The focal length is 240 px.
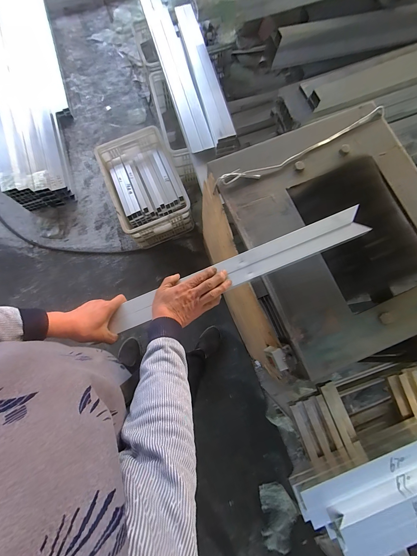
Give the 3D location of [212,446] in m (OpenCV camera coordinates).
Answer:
(0.017, 0.791, 1.134)

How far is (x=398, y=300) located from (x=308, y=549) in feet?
4.08

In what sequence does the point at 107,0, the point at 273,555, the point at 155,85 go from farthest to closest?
the point at 107,0 > the point at 155,85 > the point at 273,555

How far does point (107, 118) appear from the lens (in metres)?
1.51

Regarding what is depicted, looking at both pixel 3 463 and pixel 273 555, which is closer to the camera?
pixel 3 463

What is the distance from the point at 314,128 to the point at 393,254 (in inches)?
14.76

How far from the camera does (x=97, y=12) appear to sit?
5.184 ft

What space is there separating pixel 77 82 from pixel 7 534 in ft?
6.76

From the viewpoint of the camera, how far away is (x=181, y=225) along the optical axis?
128.6cm

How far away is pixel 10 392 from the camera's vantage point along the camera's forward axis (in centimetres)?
20.8

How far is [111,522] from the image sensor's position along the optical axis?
0.17 meters

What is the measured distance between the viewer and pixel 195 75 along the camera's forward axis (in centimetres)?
116.4

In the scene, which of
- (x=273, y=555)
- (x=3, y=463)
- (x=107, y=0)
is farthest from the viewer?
(x=107, y=0)

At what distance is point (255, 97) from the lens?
1.31 metres

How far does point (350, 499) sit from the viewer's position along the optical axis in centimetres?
57.0

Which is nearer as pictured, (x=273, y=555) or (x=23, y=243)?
(x=273, y=555)

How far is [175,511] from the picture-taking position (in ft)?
0.76

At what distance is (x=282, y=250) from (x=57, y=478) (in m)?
0.49

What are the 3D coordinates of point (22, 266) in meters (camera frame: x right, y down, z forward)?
(-1.038, -0.065, 1.341)

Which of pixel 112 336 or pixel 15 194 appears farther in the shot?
pixel 15 194

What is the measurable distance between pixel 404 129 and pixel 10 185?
1.93 metres

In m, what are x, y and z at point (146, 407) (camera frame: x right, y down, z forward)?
(-0.091, 0.188, 0.351)

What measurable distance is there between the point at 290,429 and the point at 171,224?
1.14 meters
